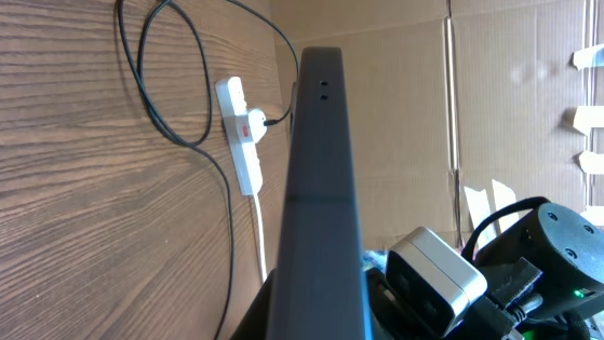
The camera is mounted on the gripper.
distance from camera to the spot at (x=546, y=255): 20.6 cm
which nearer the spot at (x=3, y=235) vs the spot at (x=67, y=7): The spot at (x=3, y=235)
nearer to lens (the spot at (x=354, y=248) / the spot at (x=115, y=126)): The spot at (x=354, y=248)
